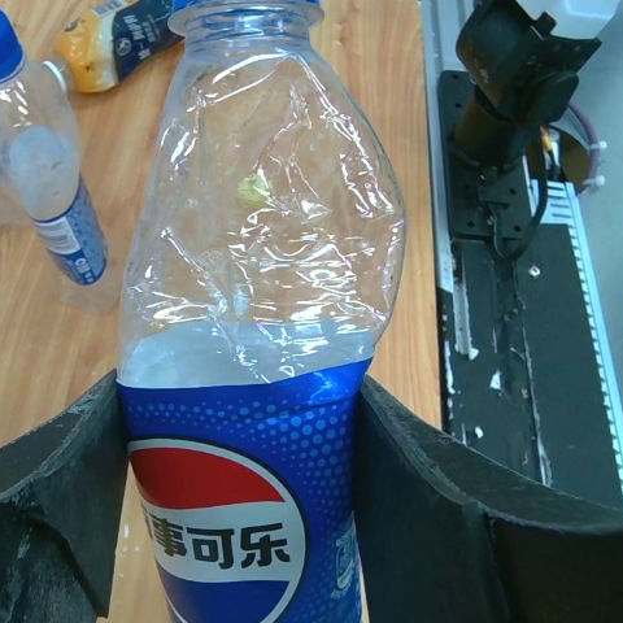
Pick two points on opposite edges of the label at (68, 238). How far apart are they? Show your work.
Physical span ≈ 3.5 cm
Edges: (47, 248), (99, 226)
Span in pixels = √((99 - 47)² + (248 - 226)²) = 56 px
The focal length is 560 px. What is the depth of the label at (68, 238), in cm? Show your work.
Depth = focal length · physical span / span in pixels = 560 · 3.5 / 56 = 35.0 cm
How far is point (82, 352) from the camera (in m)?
0.424
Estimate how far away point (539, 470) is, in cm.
39.0
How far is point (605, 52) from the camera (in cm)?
58.9
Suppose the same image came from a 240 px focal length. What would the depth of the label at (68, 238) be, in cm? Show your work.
Depth = focal length · physical span / span in pixels = 240 · 3.5 / 56 = 15.0 cm
